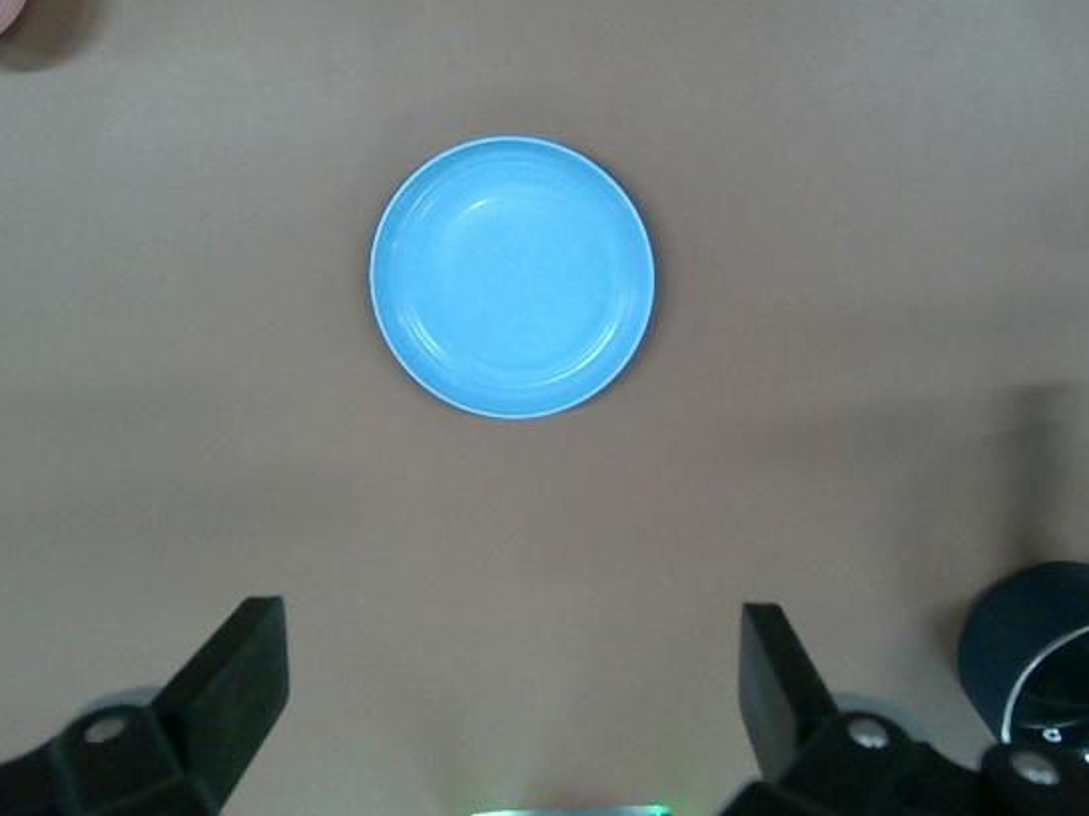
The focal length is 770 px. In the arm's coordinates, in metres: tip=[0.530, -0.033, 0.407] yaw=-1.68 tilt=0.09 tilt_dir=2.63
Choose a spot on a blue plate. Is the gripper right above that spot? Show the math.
Blue plate: pixel (511, 252)
Spot straight below the gripper: (570, 312)
Error right in the picture ≈ -0.042 m
Error up in the picture ≈ 0.045 m
Picture right, in the arm's axes = (cos(yaw), sin(yaw)) = (cos(-1.68), sin(-1.68)) = (-0.109, -0.994)
Picture up, in the arm's axes = (-sin(yaw), cos(yaw)) = (0.994, -0.109)
Move = error right × picture right + error up × picture up = -0.042 × (-0.109, -0.994) + 0.045 × (0.994, -0.109) = (0.049, 0.037) m
New position = tip + move = (0.530, -0.033) + (0.049, 0.037) = (0.579, 0.004) m
Distance to move = √(0.049² + 0.037²) = 0.061 m
Lined up (within 0.02 m)? 0.061 ≥ 0.02, so no
